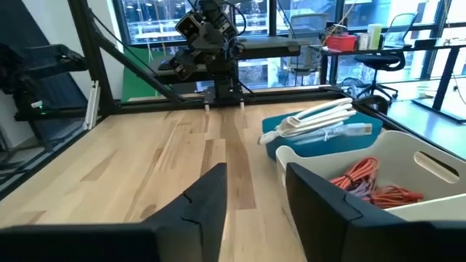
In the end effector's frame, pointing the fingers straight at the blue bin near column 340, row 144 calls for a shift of 14.4cm right and 8.8cm down.
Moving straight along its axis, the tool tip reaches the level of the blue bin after 23.1cm.
